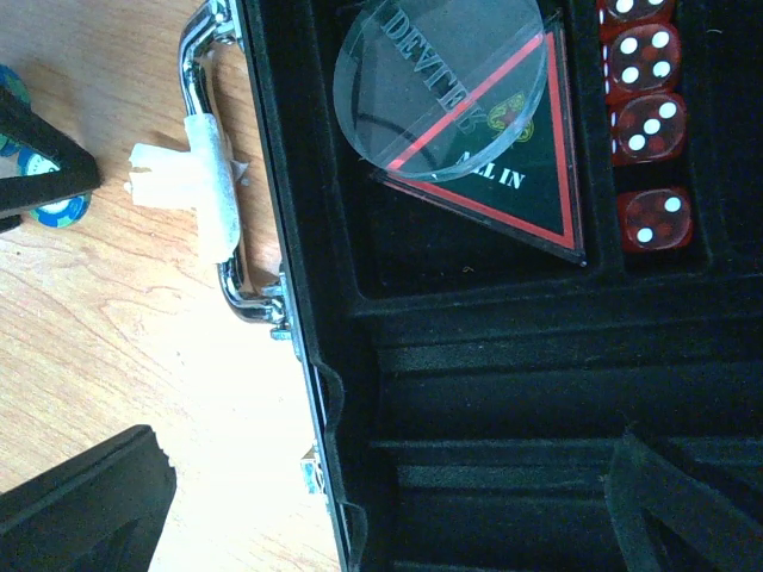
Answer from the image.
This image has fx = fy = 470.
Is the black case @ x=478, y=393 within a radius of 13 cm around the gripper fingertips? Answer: Yes.
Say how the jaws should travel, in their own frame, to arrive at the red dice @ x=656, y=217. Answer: 6.8 cm right, then 3.6 cm up, then 4.4 cm forward.
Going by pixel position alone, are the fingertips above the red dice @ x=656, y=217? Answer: No.
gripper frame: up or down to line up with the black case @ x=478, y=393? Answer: Down.
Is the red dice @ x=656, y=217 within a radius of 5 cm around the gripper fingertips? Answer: No.
